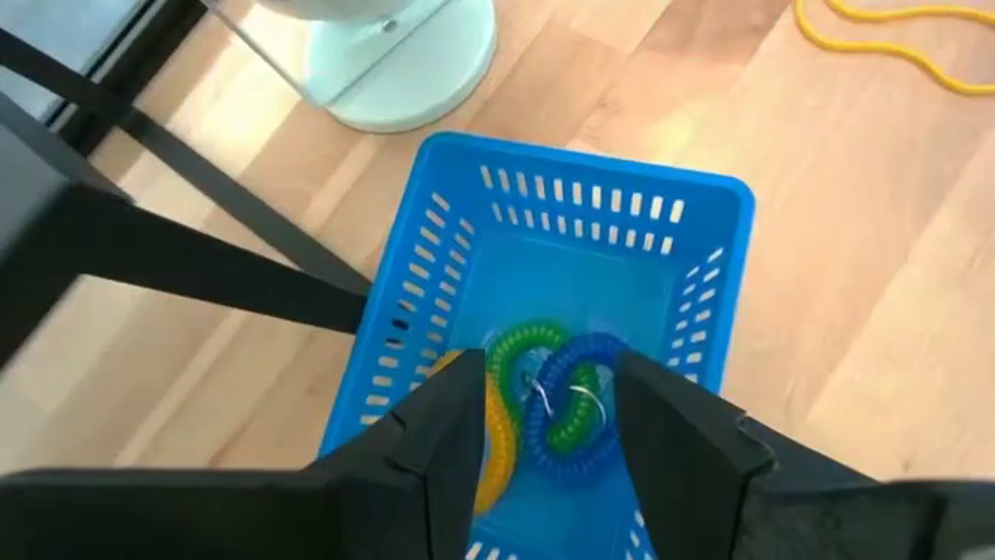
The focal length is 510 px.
Work out how far left or right the blue basket at (683, 311) is from the claw.
5.8 centimeters to the right
Is the gripper going to be short of the blue basket at (683, 311) even after moving 20 centimeters in the direction it points? (Y/N)
N
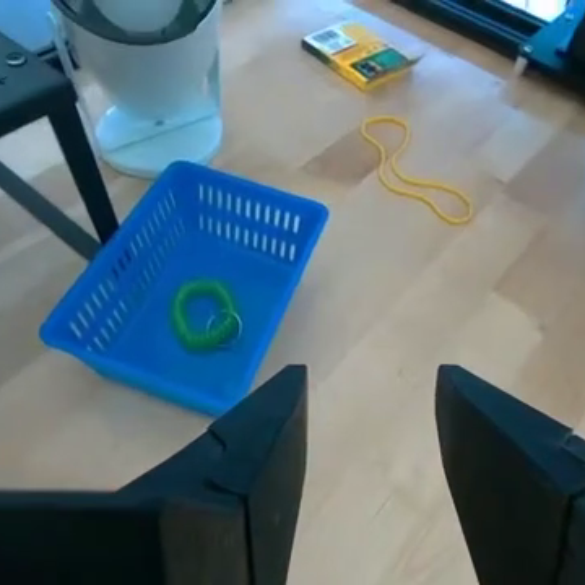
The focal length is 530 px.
Work out how far left or right the blue basket at (189, 285) is from the claw.
9.9 centimeters to the left
Is the gripper going to be short of the blue basket at (189, 285) even after moving 40 centimeters in the direction it points? (Y/N)
N
